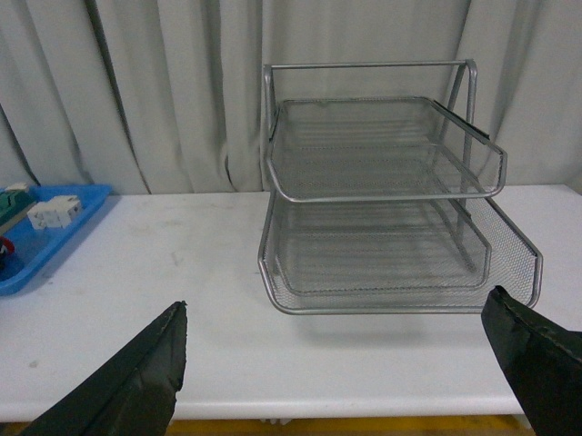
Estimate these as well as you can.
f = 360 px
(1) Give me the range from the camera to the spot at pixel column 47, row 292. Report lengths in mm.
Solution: 518 millimetres.
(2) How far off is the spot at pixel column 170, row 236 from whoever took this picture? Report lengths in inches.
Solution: 24.9 inches.
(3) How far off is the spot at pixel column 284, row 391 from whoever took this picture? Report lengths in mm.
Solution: 373 millimetres.
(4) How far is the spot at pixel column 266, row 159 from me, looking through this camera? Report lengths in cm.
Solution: 41.9 centimetres.
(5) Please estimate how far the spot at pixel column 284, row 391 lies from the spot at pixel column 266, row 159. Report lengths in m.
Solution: 0.253 metres.
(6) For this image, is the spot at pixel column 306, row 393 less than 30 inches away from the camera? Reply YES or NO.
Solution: YES.
